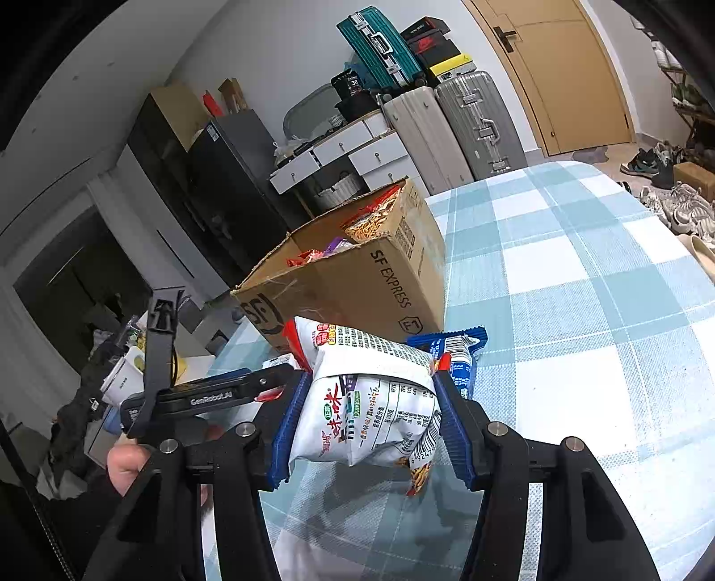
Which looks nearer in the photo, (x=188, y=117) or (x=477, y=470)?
(x=477, y=470)

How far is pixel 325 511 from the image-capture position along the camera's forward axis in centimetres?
17.0

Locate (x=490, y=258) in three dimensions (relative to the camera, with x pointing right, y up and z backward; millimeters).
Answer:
(145, 60, -304)

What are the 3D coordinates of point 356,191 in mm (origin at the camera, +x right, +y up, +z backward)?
(-107, 922, -2038)

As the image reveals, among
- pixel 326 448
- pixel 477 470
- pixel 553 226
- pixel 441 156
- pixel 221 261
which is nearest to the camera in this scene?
pixel 477 470

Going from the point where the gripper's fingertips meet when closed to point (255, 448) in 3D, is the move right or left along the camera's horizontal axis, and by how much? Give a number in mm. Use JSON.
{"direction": "left", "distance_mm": 35}

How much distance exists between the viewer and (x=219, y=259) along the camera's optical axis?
2941 millimetres

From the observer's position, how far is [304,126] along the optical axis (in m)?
2.02

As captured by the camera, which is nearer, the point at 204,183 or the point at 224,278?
the point at 204,183

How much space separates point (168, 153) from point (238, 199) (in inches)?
48.03

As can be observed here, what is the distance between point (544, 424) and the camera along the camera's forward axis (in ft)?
0.47

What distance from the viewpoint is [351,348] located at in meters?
0.12

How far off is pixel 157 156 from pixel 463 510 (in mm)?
3696

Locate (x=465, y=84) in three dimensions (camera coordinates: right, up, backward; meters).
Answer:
(0.576, 1.345, -1.157)

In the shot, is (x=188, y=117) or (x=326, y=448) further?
(x=188, y=117)

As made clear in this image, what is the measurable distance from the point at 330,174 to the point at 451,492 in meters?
2.38

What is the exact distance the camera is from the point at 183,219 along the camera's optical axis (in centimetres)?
265.0

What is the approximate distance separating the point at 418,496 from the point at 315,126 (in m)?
2.58

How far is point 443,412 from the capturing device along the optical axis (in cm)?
9.5

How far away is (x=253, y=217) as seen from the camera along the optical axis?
90.36 inches

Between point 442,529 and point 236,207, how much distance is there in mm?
2748

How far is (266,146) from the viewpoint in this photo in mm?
2096

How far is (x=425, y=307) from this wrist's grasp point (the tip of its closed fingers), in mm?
118

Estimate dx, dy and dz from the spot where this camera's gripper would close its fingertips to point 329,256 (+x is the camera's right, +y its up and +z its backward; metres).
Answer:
(-0.034, 0.079, -0.091)

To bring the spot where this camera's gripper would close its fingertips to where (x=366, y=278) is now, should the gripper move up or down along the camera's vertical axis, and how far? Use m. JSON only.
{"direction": "up", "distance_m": 0.061}

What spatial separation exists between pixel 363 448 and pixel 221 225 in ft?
9.99

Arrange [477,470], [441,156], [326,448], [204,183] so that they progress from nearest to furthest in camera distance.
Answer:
[477,470]
[326,448]
[441,156]
[204,183]
